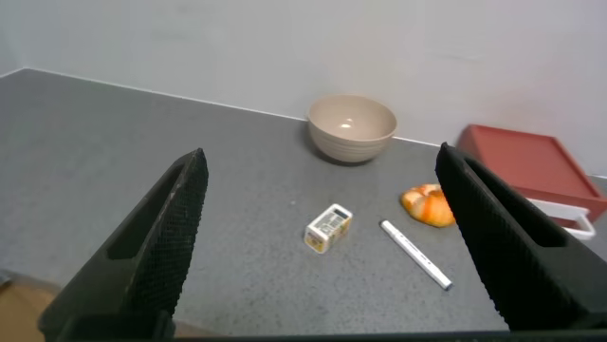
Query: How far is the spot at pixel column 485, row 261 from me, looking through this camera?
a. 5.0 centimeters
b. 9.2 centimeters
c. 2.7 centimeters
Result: b. 9.2 centimeters
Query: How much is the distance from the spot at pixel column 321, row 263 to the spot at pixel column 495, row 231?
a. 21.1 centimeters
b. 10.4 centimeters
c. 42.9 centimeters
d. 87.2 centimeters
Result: c. 42.9 centimeters
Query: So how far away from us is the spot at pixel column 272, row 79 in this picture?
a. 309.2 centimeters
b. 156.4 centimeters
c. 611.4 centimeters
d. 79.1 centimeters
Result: d. 79.1 centimeters
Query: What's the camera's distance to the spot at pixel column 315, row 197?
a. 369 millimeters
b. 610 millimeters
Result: b. 610 millimeters
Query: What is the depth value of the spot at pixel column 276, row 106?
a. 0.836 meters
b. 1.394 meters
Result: a. 0.836 meters
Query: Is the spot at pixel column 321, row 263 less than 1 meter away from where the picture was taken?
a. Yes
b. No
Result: a. Yes
